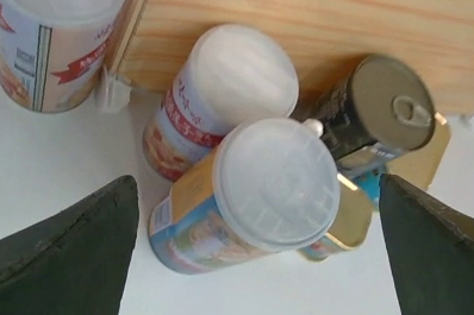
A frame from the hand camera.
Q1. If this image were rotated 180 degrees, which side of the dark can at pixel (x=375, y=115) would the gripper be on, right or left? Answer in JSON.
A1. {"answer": "right"}

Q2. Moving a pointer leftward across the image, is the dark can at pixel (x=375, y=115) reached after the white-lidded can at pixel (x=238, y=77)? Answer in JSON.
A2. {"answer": "no"}

